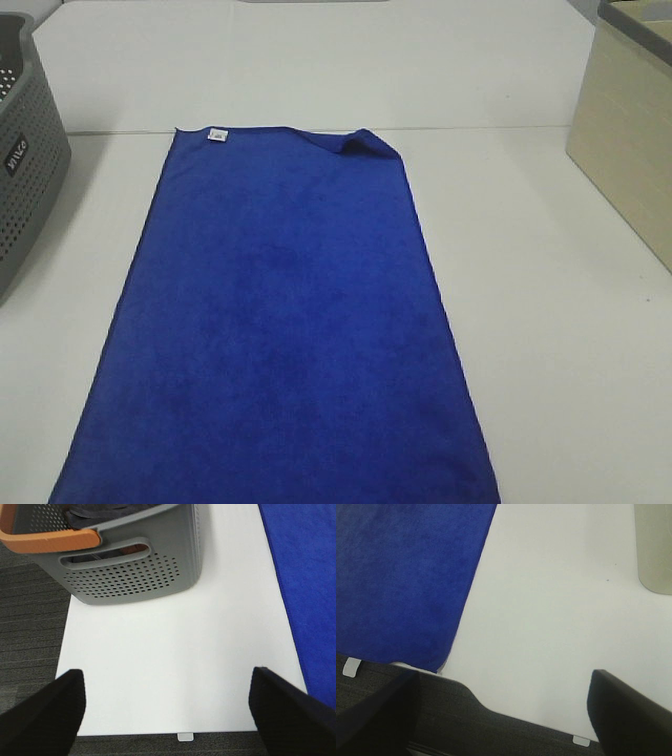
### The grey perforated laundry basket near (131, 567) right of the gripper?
no

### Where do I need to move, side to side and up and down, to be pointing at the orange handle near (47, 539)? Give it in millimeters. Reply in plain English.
Move 131 millimeters to the left and 51 millimeters up.

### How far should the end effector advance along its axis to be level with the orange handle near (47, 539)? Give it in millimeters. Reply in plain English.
Around 206 millimeters forward.

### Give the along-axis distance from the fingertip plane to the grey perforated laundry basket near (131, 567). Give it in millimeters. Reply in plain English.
The grey perforated laundry basket near (131, 567): 260 millimeters.

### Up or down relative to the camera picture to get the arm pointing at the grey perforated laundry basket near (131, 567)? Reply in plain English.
Direction: up.

